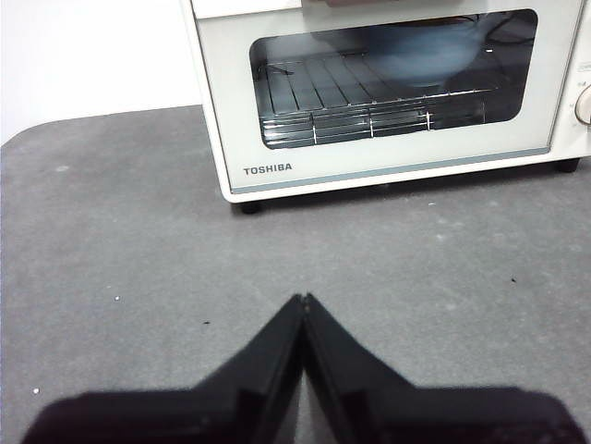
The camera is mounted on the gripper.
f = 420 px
So how far away from us is the deep blue bowl near (419, 52) in this picture?
Answer:
325 mm
So how far away from us is the point at (325, 413) in this picture?
Answer:
88 mm
So how far away from us is the point at (460, 113) in this picture?
Answer:
355 mm
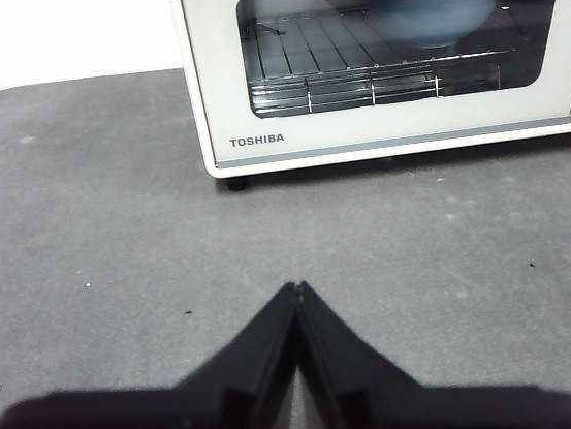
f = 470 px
So how far away from us is the blue bowl near (429, 10) in this picture?
Answer:
319 mm
So how far away from us is the point at (375, 256) in this picture?
Answer:
314 mm
So how far away from us is the point at (395, 123) in this picture?
Answer:
363 mm
